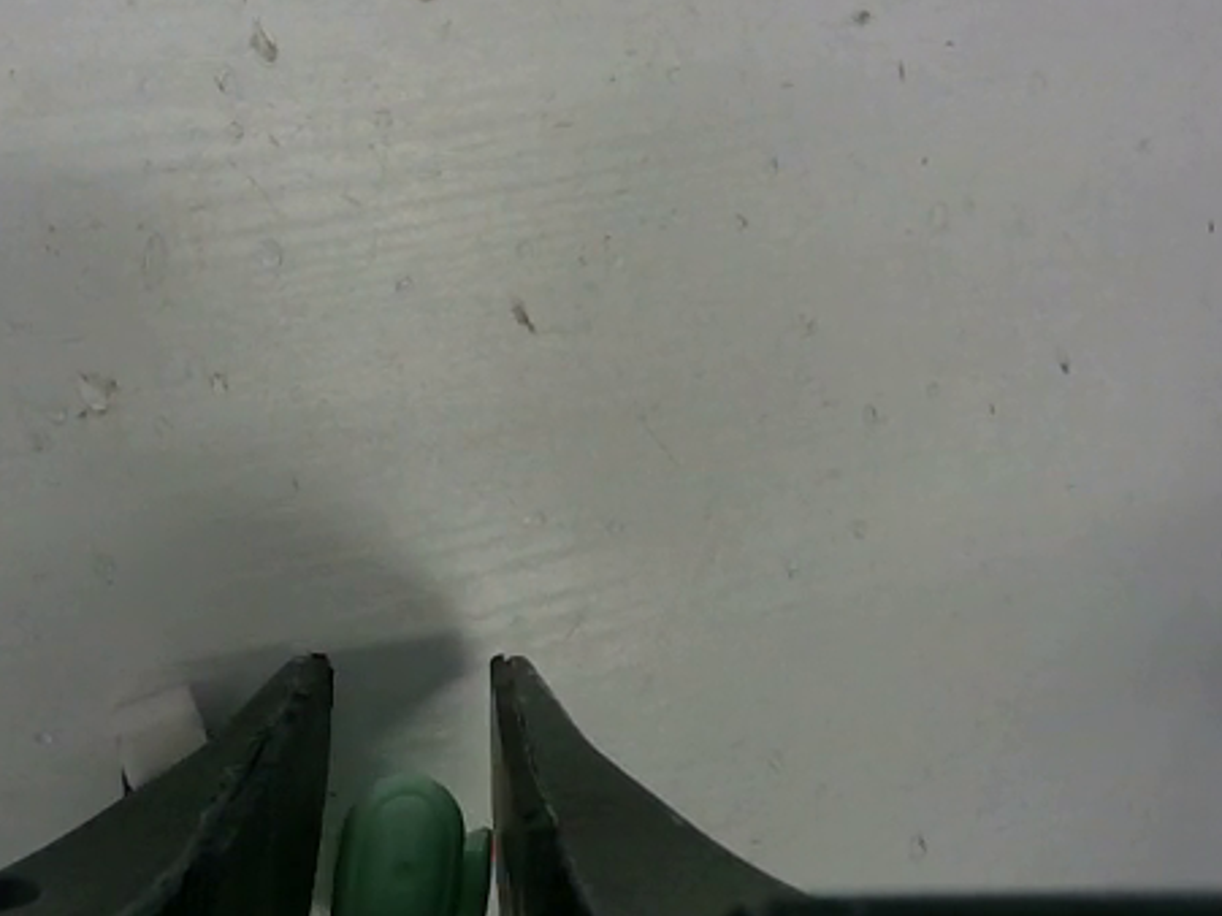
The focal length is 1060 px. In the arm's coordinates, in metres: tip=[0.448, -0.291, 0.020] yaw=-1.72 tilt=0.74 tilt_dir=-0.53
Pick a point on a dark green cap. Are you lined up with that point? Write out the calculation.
Dark green cap: at (405, 879)
Spot straight below the gripper: (406, 658)
Error right in the image ≈ -0.007 m
Error up in the image ≈ -0.021 m
Image right, in the arm's axes = (cos(yaw), sin(yaw)) = (cos(-1.72), sin(-1.72)) = (-0.149, -0.989)
Image up, in the arm's axes = (-sin(yaw), cos(yaw)) = (0.989, -0.149)
Move = error right × image right + error up × image up = -0.007 × (-0.149, -0.989) + (-0.021) × (0.989, -0.149) = (-0.020, 0.010) m
Target = tip + move = (0.448, -0.291) + (-0.020, 0.010) = (0.428, -0.281) m
Distance to move = √((-0.020)² + 0.010²) = 0.022 m
Lined up (within 0.02 m)? 0.022 ≥ 0.02, so no
